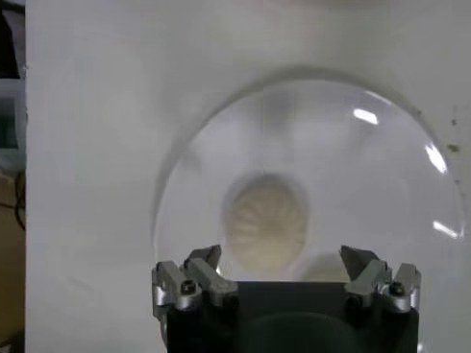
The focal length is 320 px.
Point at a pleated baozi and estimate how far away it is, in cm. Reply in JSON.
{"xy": [265, 223], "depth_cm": 31.8}
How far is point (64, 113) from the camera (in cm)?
30.1
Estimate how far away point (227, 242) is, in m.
0.31
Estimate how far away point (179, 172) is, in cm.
30.0
